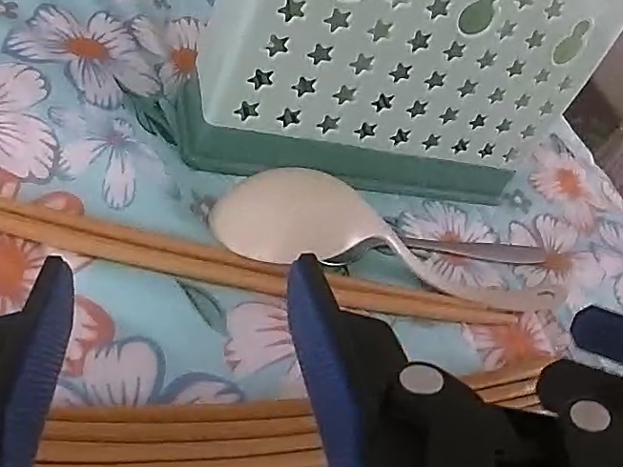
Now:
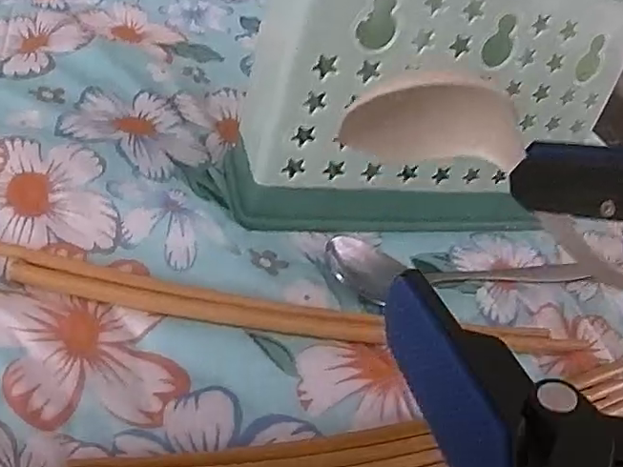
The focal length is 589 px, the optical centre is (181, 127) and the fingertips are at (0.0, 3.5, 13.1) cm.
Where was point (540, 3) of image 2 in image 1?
out of view
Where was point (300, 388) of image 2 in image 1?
[228, 347]
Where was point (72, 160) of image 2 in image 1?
[15, 80]
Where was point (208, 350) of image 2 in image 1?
[136, 297]
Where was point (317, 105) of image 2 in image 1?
[279, 49]
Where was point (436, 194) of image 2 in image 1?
[393, 156]
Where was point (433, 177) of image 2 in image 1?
[392, 138]
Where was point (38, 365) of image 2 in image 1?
out of view
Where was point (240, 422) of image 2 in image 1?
[163, 378]
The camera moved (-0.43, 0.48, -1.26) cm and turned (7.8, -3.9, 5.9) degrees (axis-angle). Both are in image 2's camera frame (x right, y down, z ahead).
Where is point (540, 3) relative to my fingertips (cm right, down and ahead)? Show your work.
In image 1: out of view, so can't triangulate
Depth by eye ≈ 20.3 cm
Right of the camera ≈ 14.6 cm
Down from the camera ≈ -5.0 cm
Offset = (right, down, depth) - fingertips = (14.6, -5.0, 20.3) - (0.0, 3.5, 13.1) = (14.6, -8.5, 7.2) cm
Between the fingers? no
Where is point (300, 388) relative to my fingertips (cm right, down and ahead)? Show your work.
In image 1: (228, 347)
Lens distortion: too large to triangulate
Depth by eye ≈ 17.4 cm
Right of the camera ≈ 3.8 cm
Down from the camera ≈ 8.4 cm
Offset = (right, down, depth) - fingertips = (3.8, 8.4, 17.4) - (0.0, 3.5, 13.1) = (3.8, 4.9, 4.3) cm
Between the fingers? no
